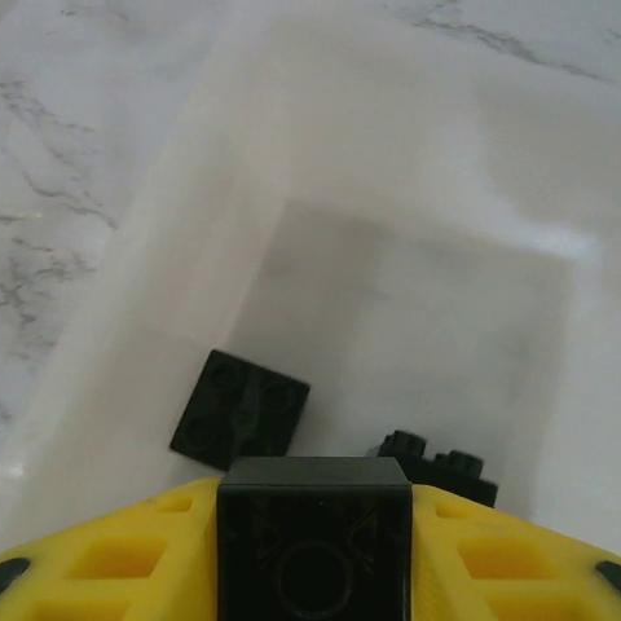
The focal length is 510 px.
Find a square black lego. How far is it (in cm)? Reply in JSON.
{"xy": [243, 408], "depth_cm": 14.5}
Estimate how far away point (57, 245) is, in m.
0.183
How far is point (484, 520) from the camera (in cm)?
7.5
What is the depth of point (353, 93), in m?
0.125
